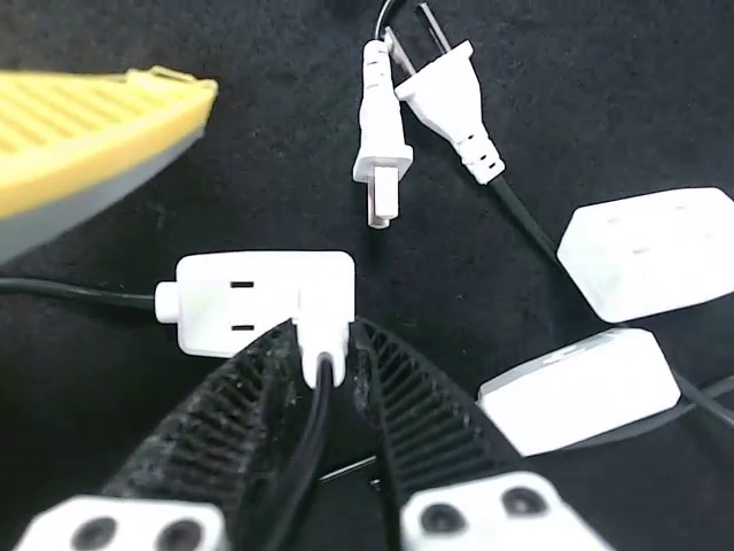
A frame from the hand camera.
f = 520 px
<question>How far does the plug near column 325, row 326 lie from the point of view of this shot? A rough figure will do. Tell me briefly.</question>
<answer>Estimated at 5 inches.</answer>
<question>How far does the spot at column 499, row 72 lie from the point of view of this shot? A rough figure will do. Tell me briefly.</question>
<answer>Estimated at 6 inches.</answer>
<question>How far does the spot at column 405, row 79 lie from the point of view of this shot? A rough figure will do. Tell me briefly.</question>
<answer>Estimated at 6 inches.</answer>
